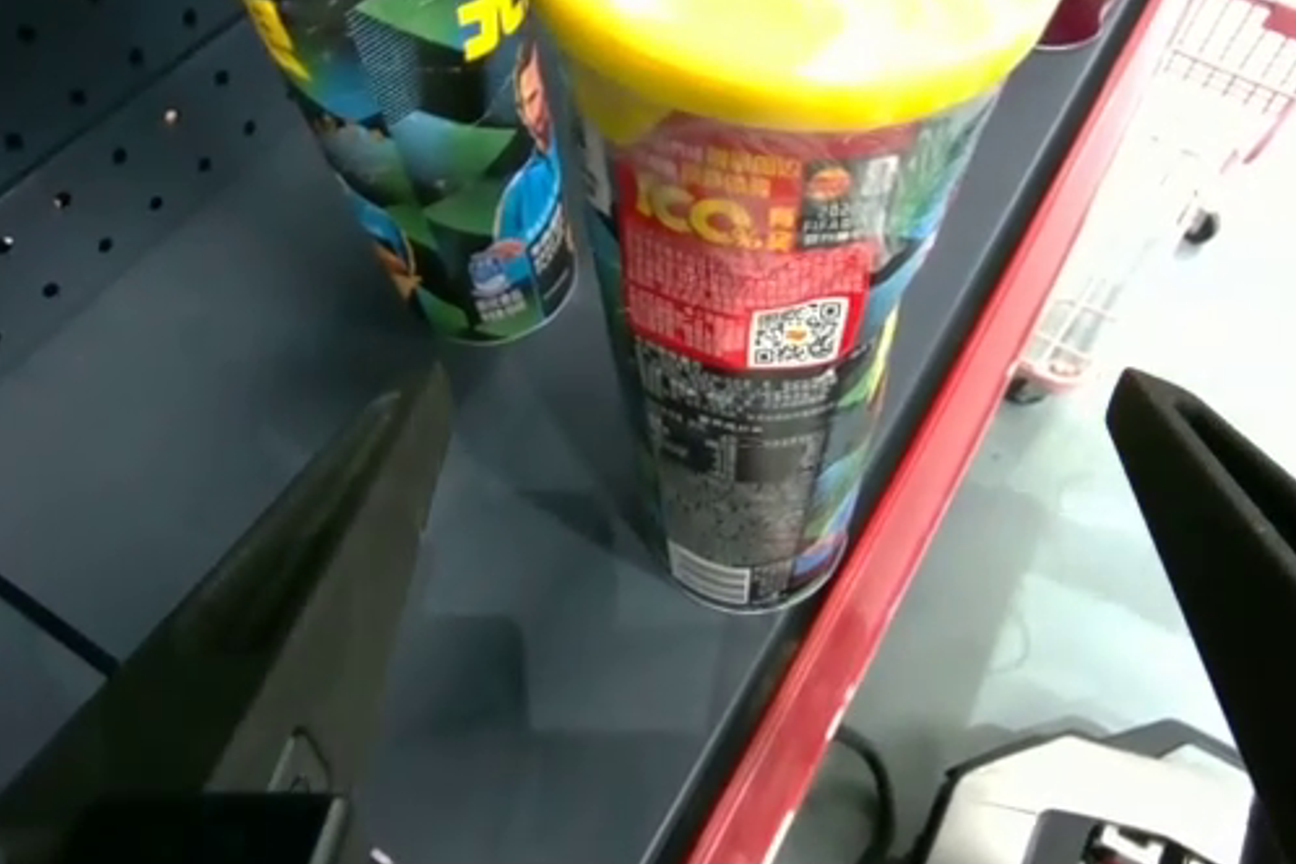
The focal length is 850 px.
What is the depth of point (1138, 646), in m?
1.26
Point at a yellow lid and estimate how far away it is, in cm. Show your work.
Pixel: (784, 40)
Opposite edges: (558, 40), (1034, 40)
Span in pixels = 1034 - 558 = 476 px
Actual span ≈ 5.7 cm
Depth = focal length * actual span / span in pixels = 850 * 5.7 / 476 = 10.2 cm
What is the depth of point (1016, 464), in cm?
138.1
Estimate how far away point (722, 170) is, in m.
0.11
